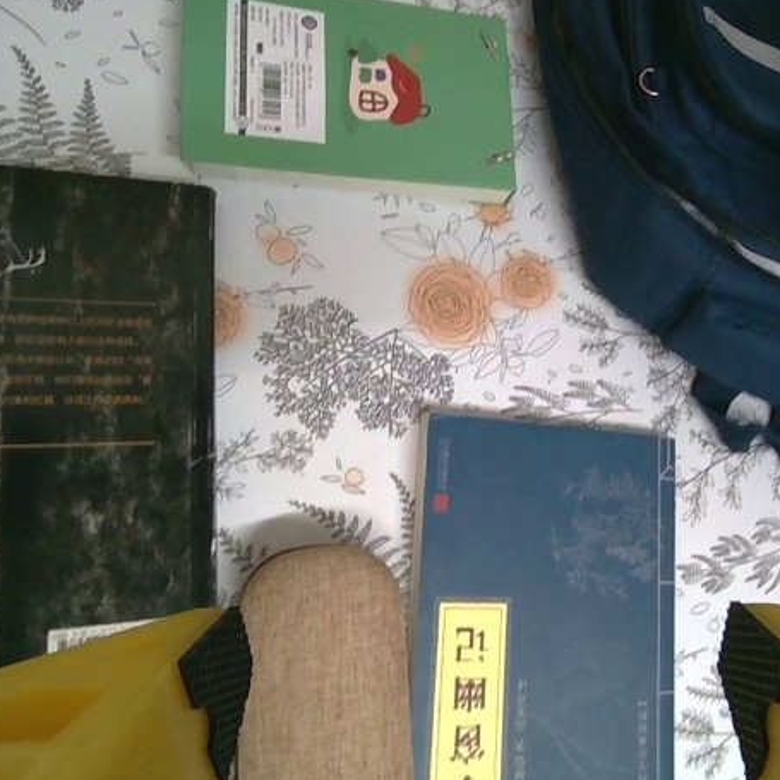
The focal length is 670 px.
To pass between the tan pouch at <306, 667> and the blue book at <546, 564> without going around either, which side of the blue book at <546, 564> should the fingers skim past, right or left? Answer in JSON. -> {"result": "left"}
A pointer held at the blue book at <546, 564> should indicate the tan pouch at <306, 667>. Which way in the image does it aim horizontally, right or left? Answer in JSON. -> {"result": "left"}
